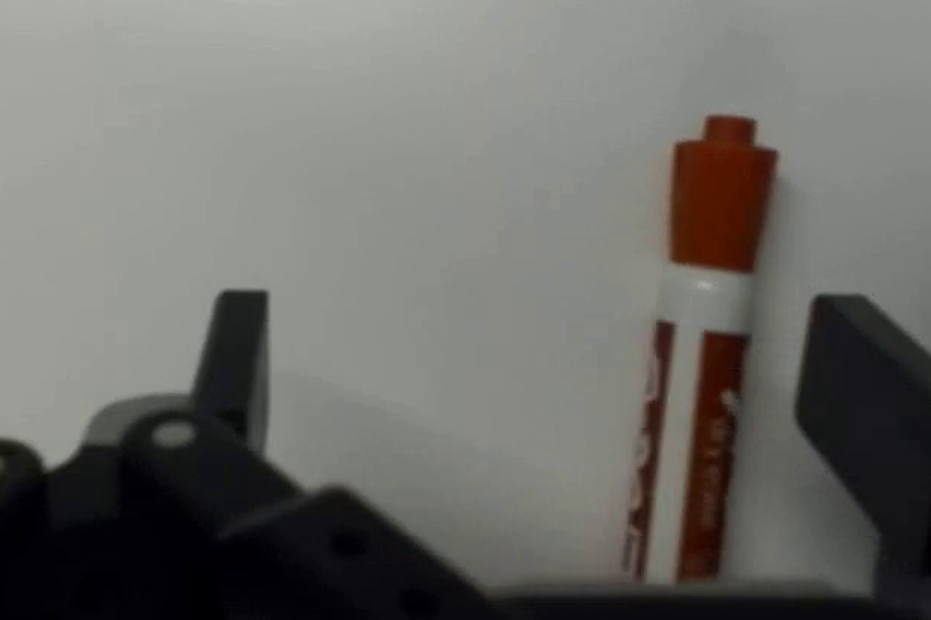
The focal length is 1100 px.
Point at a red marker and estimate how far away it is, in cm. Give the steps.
Location: (723, 164)
Opposite edges: (654, 343), (743, 356)
Size in pixels = sqrt((743 - 654)^2 + (356 - 343)^2) = 90 px
Real size ≈ 1.6 cm
Depth = focal length * real size / size in pixels = 1100 * 1.6 / 90 = 19.6 cm
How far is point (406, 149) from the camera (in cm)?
21.8
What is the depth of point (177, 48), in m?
0.22
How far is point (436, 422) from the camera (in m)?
0.22
